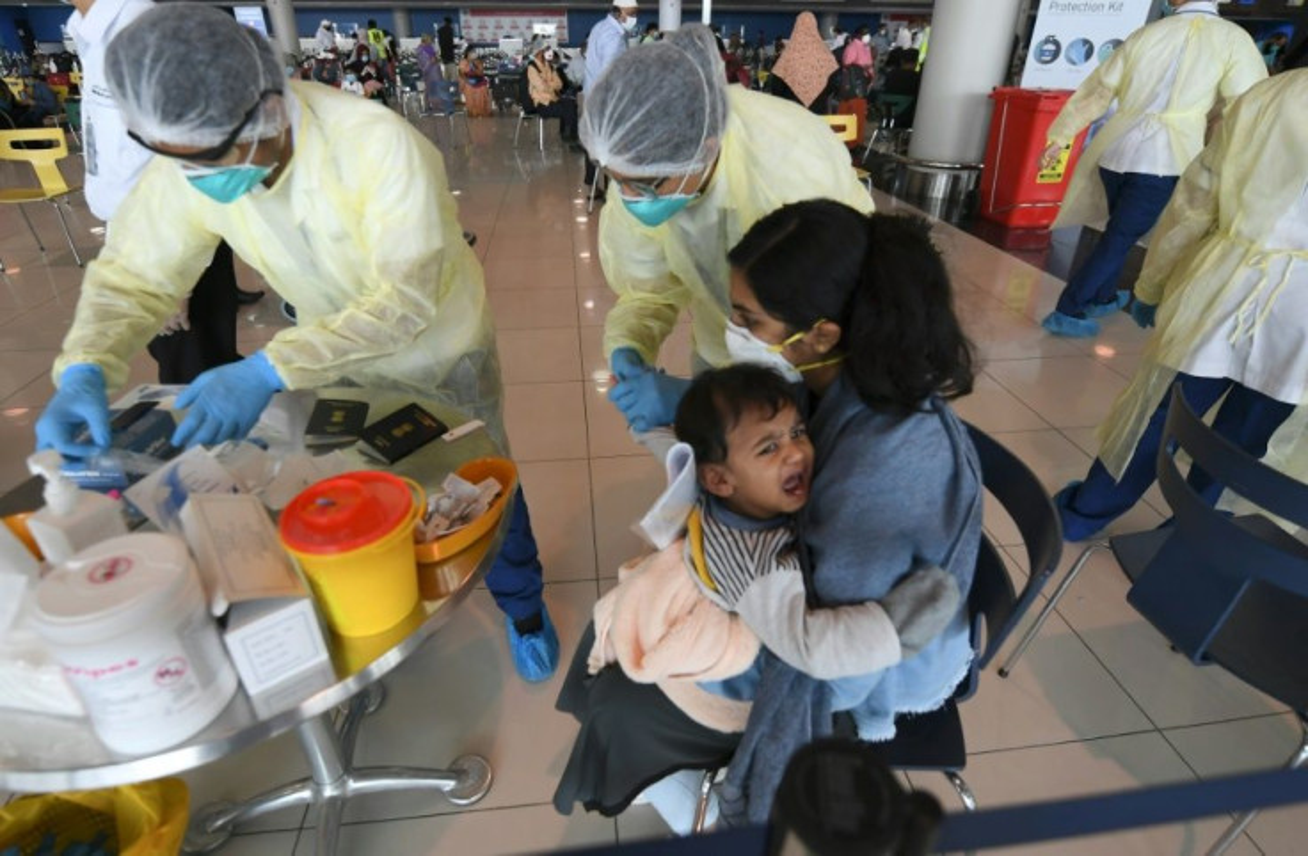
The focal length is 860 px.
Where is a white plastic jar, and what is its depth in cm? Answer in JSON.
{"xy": [135, 642], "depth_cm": 72.3}
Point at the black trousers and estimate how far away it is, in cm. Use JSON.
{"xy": [203, 325], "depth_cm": 212.3}
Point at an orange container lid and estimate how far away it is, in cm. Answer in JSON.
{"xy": [345, 512], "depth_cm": 86.2}
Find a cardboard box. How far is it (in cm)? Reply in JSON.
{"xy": [255, 592], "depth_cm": 81.6}
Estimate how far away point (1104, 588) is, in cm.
195.6
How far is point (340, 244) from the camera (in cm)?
127.1
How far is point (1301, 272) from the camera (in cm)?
159.8
